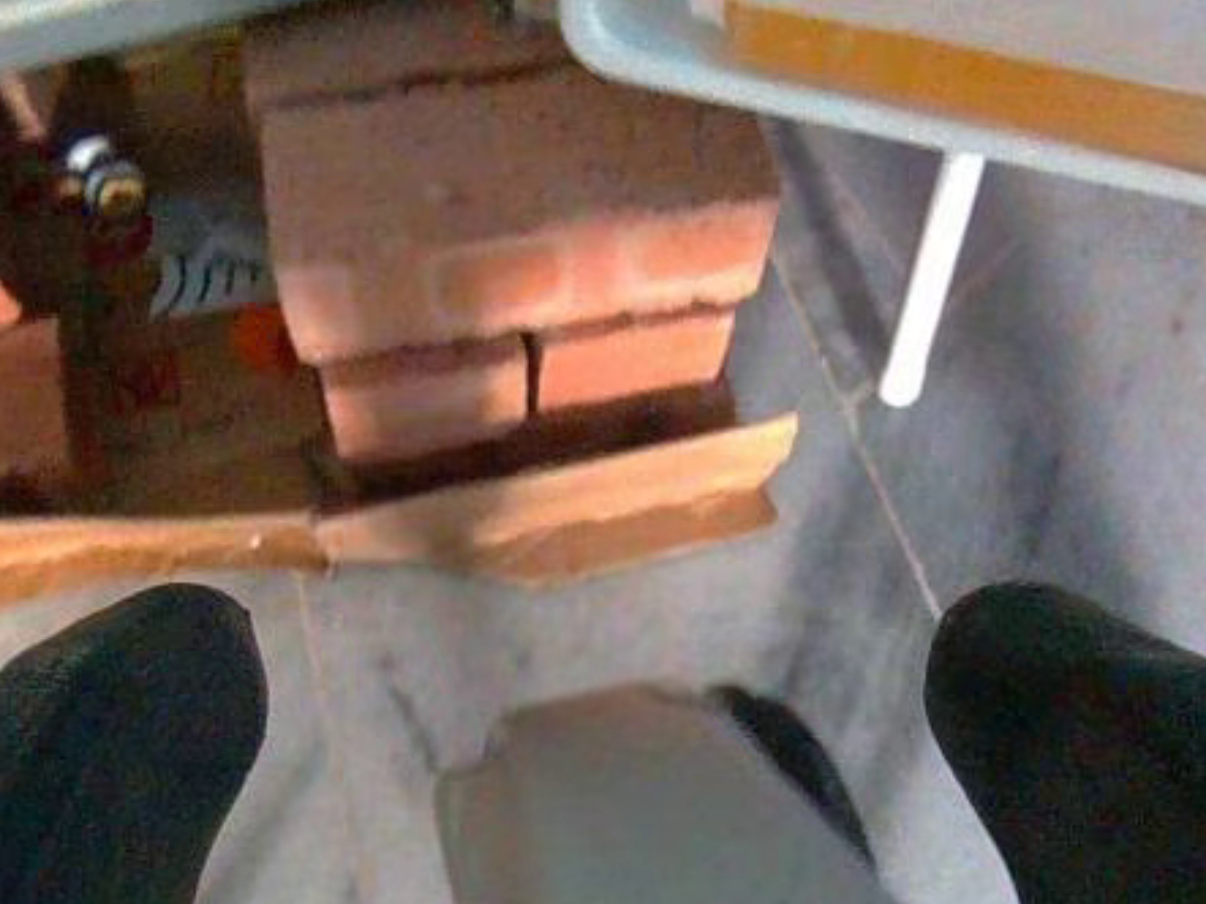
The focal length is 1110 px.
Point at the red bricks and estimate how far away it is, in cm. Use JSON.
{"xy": [502, 221], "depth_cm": 44.1}
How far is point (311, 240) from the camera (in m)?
0.44
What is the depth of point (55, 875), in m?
0.07
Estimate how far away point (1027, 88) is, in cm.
29.5
